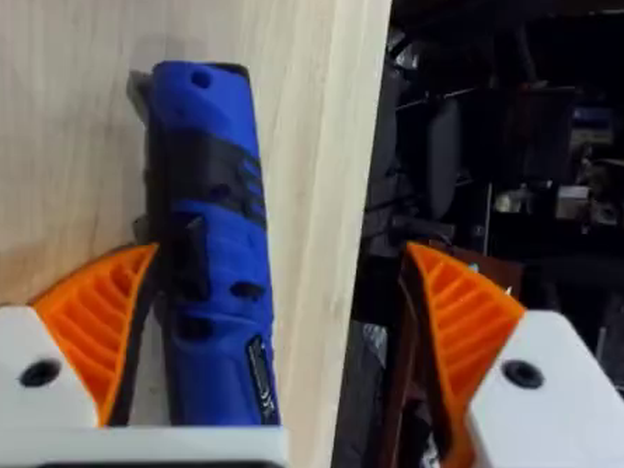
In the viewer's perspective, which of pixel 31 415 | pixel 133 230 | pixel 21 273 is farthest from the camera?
pixel 133 230

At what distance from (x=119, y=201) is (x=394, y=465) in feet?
3.880

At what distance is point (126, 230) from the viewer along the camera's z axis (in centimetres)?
17.7

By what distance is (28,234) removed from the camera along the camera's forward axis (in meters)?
0.142

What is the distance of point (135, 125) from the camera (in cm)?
16.9

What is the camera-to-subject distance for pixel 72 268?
157 mm

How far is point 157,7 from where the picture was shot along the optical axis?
0.170 metres

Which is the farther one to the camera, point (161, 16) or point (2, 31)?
point (161, 16)

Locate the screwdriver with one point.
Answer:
(212,254)

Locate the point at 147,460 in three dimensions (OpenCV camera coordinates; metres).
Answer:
(-0.032, 0.044, 0.098)

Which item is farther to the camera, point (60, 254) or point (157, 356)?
point (157, 356)

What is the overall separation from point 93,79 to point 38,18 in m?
0.023

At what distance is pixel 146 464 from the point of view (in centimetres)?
9.8

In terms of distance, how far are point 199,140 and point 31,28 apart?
5.8cm

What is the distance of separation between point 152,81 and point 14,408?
110 mm

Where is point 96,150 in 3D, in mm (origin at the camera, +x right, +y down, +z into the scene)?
(-68, -26, 157)

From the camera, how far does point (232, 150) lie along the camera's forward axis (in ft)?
0.569

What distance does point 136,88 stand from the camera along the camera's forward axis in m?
0.167
